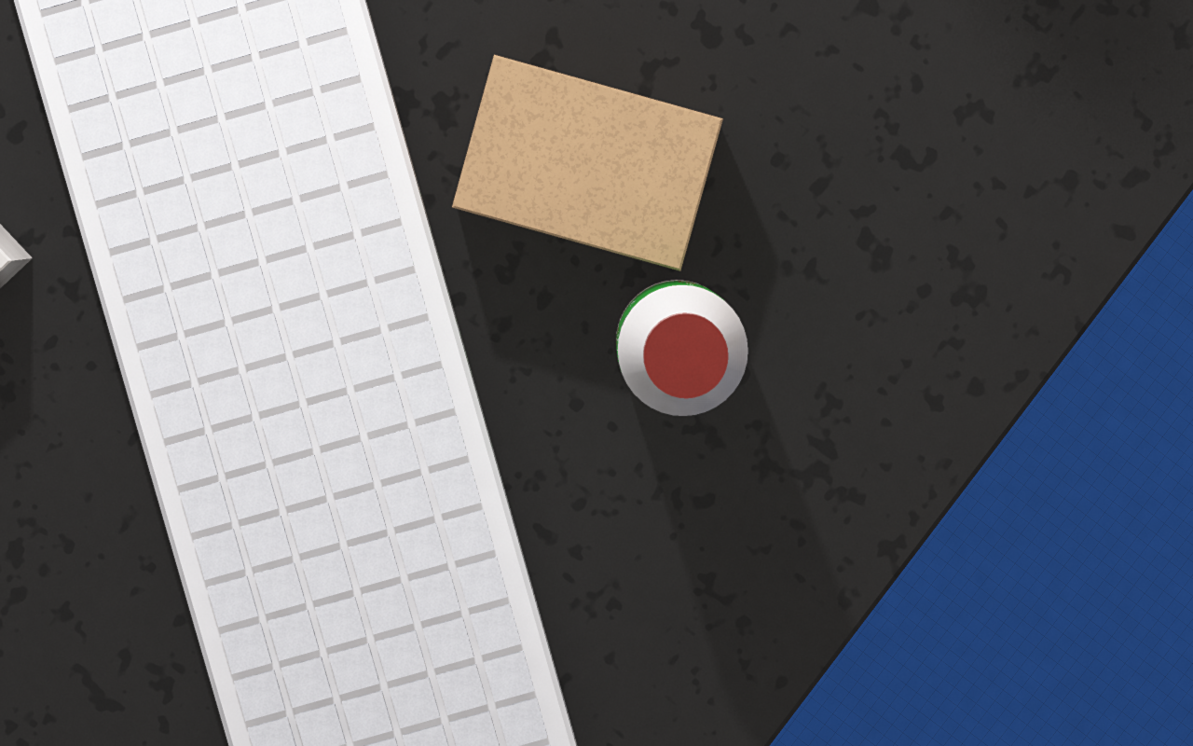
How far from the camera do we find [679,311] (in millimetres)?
1262

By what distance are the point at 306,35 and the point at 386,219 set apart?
3.02 inches

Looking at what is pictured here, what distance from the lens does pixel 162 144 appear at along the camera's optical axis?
135.3 centimetres

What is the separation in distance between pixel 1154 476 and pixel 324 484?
1042mm

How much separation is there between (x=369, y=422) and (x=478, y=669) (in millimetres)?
105

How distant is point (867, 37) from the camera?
53.86 inches

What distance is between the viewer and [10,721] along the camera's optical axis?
4.531 ft

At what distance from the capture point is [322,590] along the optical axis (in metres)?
1.362

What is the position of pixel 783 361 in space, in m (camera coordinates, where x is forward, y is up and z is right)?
(1.374, 0.005, 0.073)

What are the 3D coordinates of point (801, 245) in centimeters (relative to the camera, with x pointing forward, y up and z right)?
(137.2, 5.0, 8.0)

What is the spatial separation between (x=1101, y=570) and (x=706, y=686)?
37.74 inches

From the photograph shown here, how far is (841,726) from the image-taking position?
7.549 ft

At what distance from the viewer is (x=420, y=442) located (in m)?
1.362

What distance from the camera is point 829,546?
4.522 feet
